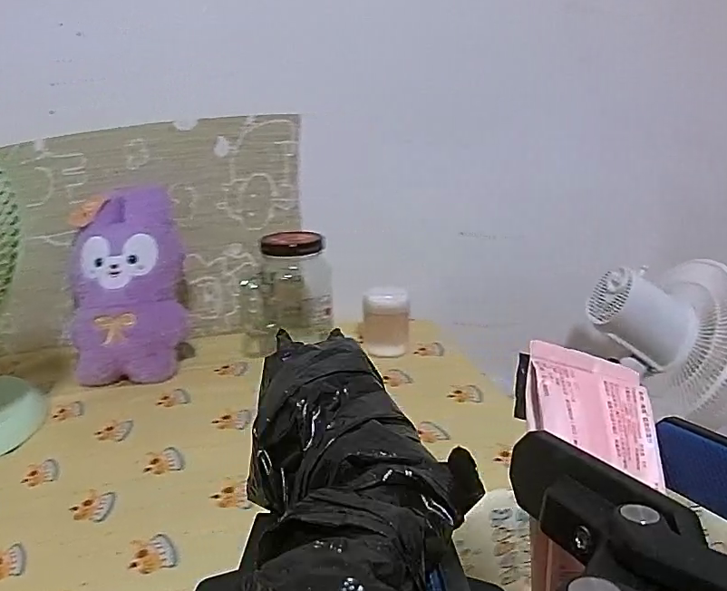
What's the range from the camera to the surface at (545, 162), in millimeters? Digits only.
Answer:
787
How far does the surface at (110, 469) lie from the point of view of this shot, in millimeters? Digits only.
Answer:
426
Now determine: the surface at (372, 317) or the surface at (630, 574), which is farther from the camera?
Answer:
surface at (372, 317)
How far away from the viewer does the surface at (127, 111) sit, in millimeters? Digits only.
Answer:
604
How far back from the lens is the surface at (363, 430), in millimeters? Digits only.
Answer:
108
